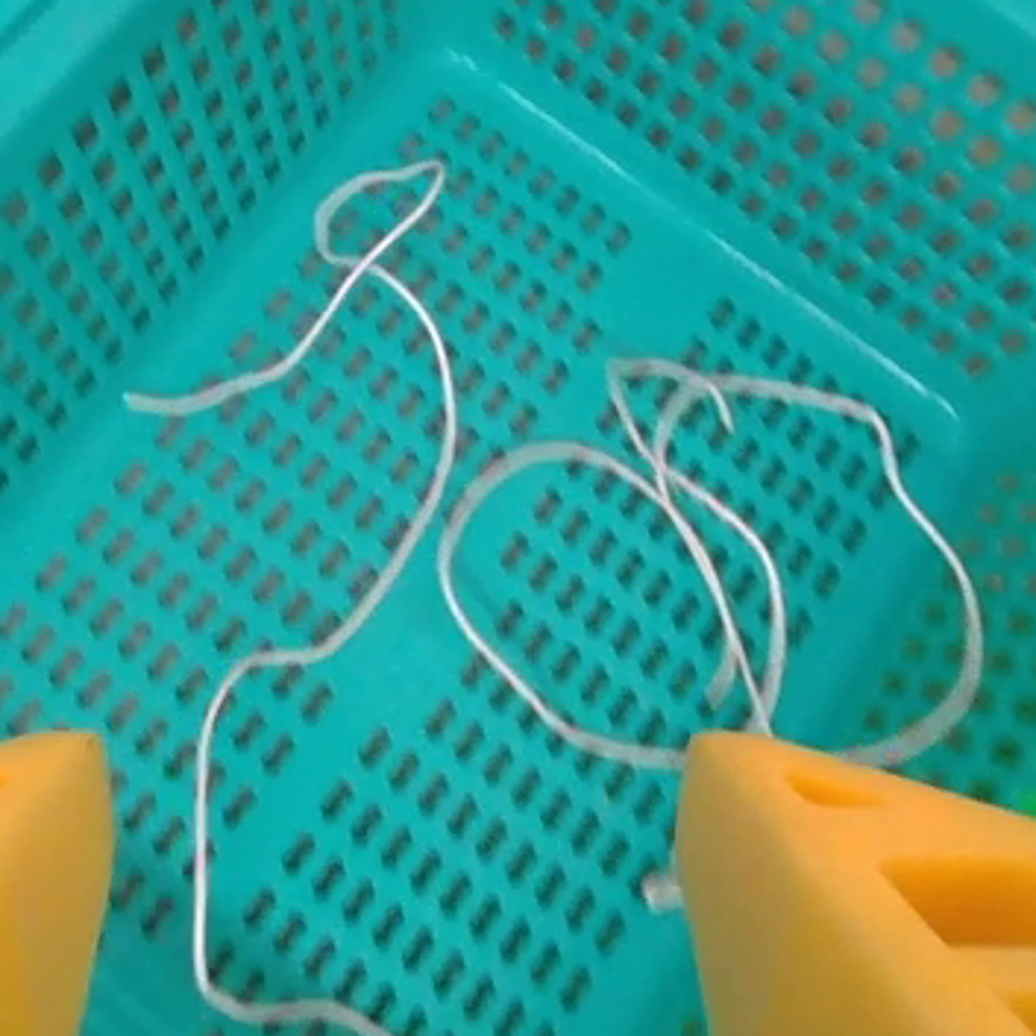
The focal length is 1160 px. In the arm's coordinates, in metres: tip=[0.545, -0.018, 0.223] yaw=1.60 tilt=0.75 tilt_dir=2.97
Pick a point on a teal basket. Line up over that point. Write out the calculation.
Teal basket: at (761, 115)
Where the gripper would land: (262, 728)
Gap right in the image ≈ 0.122 m
Gap up in the image ≈ 0.148 m
Image right, in the arm's axes = (cos(yaw), sin(yaw)) = (cos(1.60), sin(1.60)) = (-0.029, 1.000)
Image up, in the arm's axes = (-sin(yaw), cos(yaw)) = (-1.000, -0.029)
Move = gap right · image right + gap up · image up = 0.122 · (-0.029, 1.000) + 0.148 · (-1.000, -0.029) = (-0.152, 0.118) m
New position = tip + move = (0.545, -0.018) + (-0.152, 0.118) = (0.393, 0.100) m
Length of the move = √((-0.152)² + 0.118²) = 0.192 m
Lined up before moving (within 0.02 m)? 0.192 ≥ 0.02, so no
